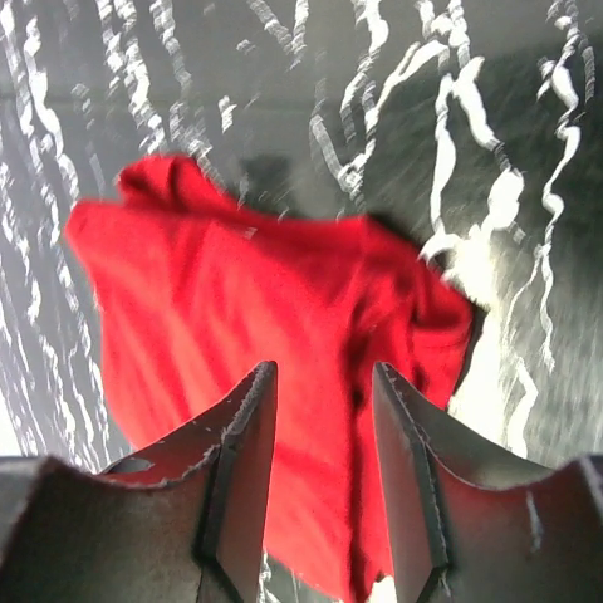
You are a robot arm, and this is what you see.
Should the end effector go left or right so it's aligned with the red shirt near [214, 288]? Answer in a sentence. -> I'd say left.
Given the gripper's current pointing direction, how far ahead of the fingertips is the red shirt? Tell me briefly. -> Approximately 87 millimeters.
